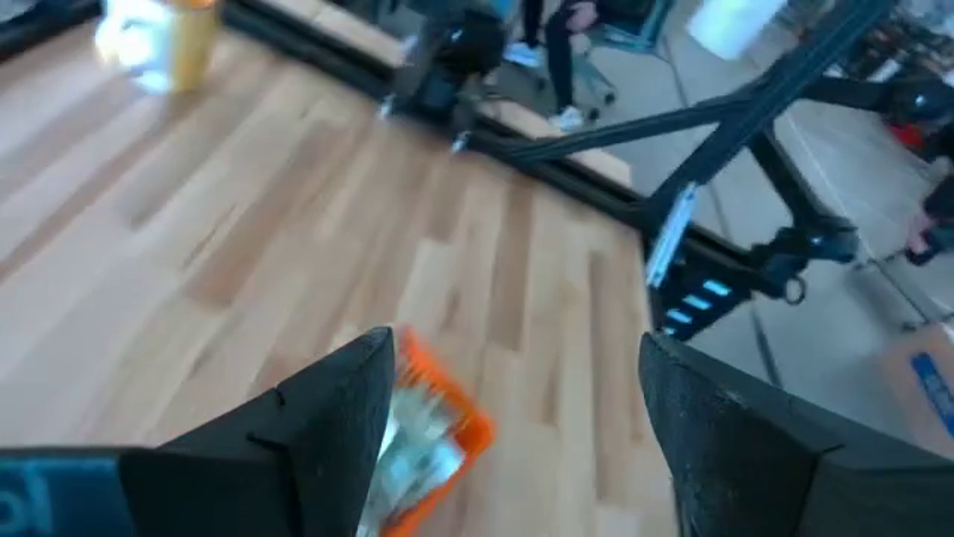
1. How far laterally do the gripper fingers have to travel to be aligned with the shallow orange plastic basket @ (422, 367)?
Looks like 0.056 m to the left.
2. Up or down in my own frame, to aim at the shallow orange plastic basket?
It's down.
3. Is the gripper going to be short of the shallow orange plastic basket even after moving 0.3 m in the direction it points? Answer yes or no.
No.
